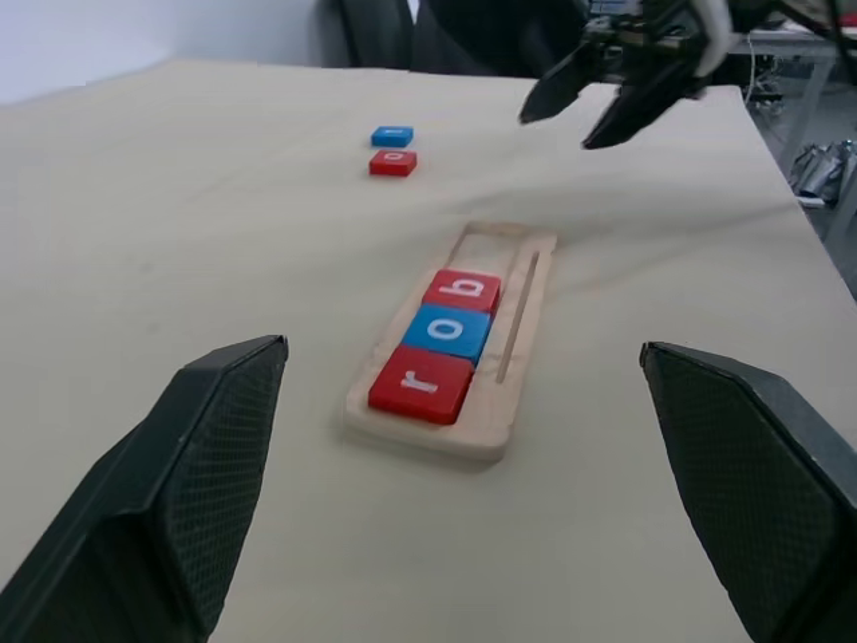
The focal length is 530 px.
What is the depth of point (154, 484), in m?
0.06
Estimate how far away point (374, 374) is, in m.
0.19
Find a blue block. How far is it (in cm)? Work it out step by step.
Pixel: (442, 328)
Edge pixels: (413, 320), (485, 340)
Size in the image = √((485 − 413)² + (340 − 320)²) = 75 px
Real size ≈ 3.0 cm
Distance = focal length × real size ÷ size in the image = 530 × 3.0 ÷ 75 = 21.2 cm
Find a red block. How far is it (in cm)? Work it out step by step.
Pixel: (421, 385)
Edge pixels: (378, 374), (464, 395)
Size in the image = √((464 − 378)² + (395 − 374)²) = 89 px
Real size ≈ 3.1 cm
Distance = focal length × real size ÷ size in the image = 530 × 3.1 ÷ 89 = 18.5 cm
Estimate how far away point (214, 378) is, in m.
0.07
